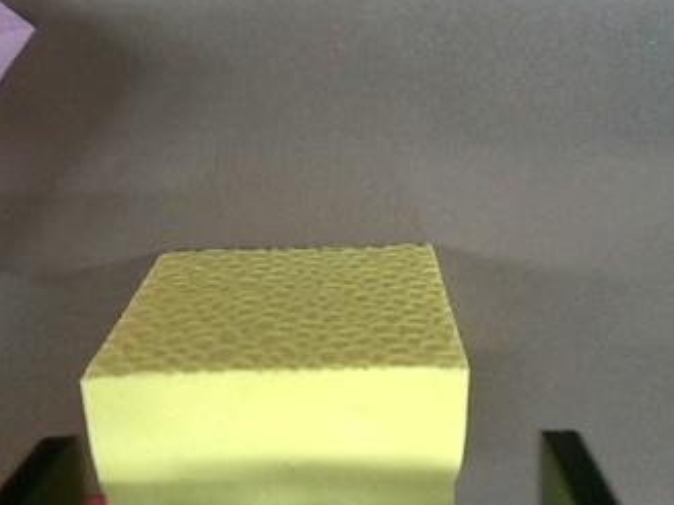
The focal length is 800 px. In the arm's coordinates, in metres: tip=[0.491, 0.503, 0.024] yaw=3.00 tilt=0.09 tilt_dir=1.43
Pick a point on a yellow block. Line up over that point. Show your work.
Yellow block: at (279, 466)
Going straight down, the gripper lands at: (313, 450)
Offset right in the image ≈ -0.004 m
Offset up in the image ≈ 0.019 m
Image right, in the arm's axes = (cos(yaw), sin(yaw)) = (cos(3.00), sin(3.00)) = (-0.990, 0.141)
Image up, in the arm's axes = (-sin(yaw), cos(yaw)) = (-0.141, -0.990)
Move = offset right × image right + offset up × image up = -0.004 × (-0.990, 0.141) + 0.019 × (-0.141, -0.990) = (0.001, -0.019) m
Goal = tip + move = (0.491, 0.503) + (0.001, -0.019) = (0.492, 0.484) m
Length of the move = √(0.001² + (-0.019)²) = 0.019 m
Already lined up (within 0.02 m)? 0.019 < 0.02, so yes
